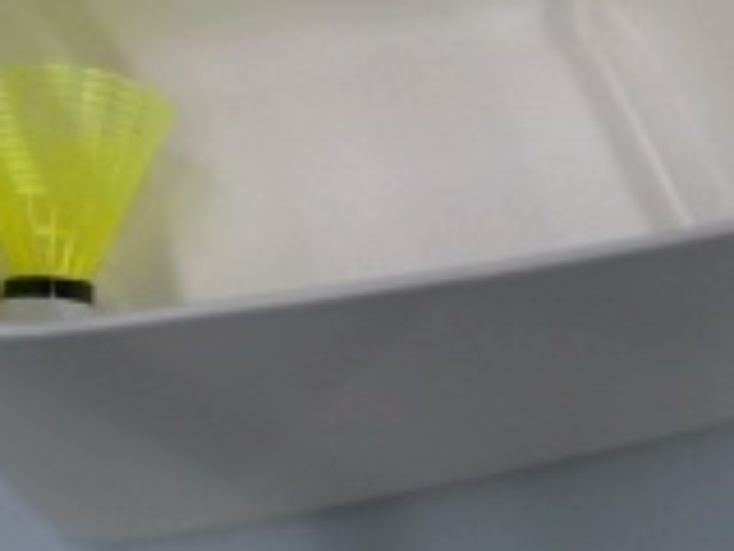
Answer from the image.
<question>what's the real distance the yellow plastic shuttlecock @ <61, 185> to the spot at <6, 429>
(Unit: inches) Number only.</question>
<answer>4.2</answer>
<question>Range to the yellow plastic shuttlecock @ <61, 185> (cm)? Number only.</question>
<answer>26.4</answer>
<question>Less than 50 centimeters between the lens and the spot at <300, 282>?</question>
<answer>yes</answer>
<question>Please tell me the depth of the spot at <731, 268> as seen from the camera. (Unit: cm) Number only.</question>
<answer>17.3</answer>
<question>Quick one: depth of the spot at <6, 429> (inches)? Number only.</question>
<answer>6.8</answer>
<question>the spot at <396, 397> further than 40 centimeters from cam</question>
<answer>no</answer>
